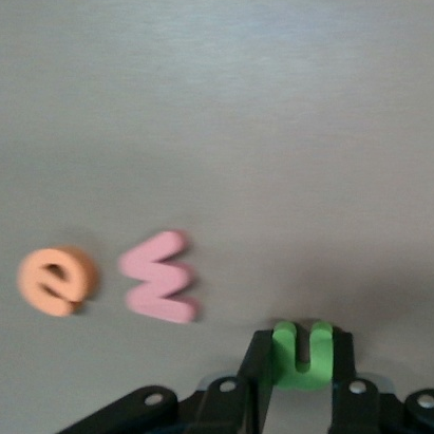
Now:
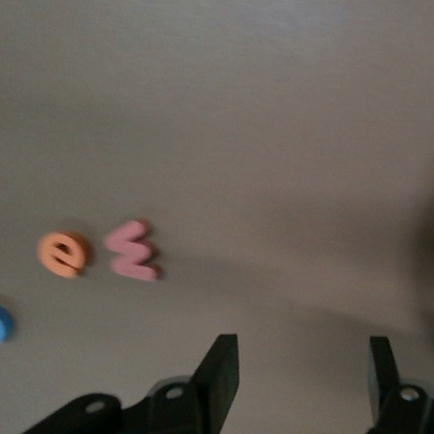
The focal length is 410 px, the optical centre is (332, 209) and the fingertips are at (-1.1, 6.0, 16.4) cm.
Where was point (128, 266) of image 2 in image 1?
[152, 299]
